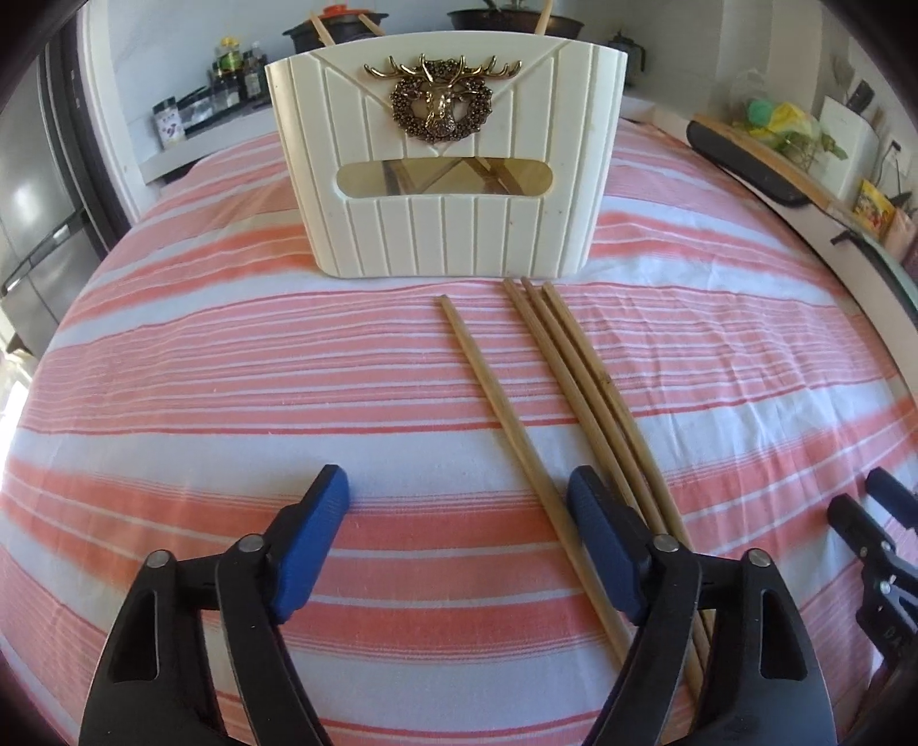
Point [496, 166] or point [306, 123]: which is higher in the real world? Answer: Point [306, 123].
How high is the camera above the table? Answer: Approximately 12 cm.
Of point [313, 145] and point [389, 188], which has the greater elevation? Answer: Point [313, 145].
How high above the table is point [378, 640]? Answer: Approximately 0 cm.
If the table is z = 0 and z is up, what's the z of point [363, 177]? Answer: Approximately 6 cm.
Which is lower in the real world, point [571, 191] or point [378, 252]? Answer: Point [378, 252].
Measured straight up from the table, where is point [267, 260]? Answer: Approximately 0 cm.
